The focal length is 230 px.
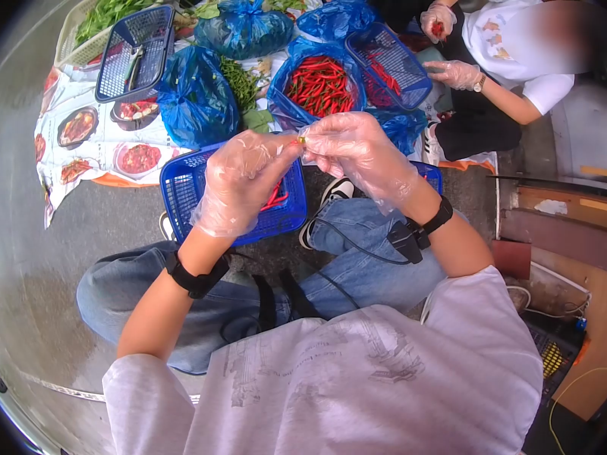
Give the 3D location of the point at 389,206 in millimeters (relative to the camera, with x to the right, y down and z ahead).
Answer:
(100, -25, 260)

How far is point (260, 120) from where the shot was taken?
68.7 centimetres

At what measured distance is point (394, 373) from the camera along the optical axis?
0.675 feet

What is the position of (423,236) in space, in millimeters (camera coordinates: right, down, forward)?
(157, 12, 277)

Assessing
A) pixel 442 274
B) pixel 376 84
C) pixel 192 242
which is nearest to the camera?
pixel 192 242

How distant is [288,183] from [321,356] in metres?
0.505

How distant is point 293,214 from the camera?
0.606m

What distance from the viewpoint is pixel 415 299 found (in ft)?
1.310

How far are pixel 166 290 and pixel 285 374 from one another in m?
0.186

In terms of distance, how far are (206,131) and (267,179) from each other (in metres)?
0.440

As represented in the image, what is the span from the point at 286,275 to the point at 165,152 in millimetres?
536

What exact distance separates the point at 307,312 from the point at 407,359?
247mm

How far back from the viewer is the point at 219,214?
0.785ft

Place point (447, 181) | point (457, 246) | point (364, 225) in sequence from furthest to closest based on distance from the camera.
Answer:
1. point (447, 181)
2. point (364, 225)
3. point (457, 246)

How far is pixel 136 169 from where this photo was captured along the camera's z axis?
1.992 feet

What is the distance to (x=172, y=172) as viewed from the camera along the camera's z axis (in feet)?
1.616

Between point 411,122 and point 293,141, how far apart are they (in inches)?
26.11

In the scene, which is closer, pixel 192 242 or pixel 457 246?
pixel 192 242

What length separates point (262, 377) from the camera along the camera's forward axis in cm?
22.2

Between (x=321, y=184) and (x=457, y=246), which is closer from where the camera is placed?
(x=457, y=246)

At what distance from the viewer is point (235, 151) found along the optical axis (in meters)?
0.217

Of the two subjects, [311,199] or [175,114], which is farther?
[311,199]

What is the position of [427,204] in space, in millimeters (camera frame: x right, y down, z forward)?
(159, -30, 268)
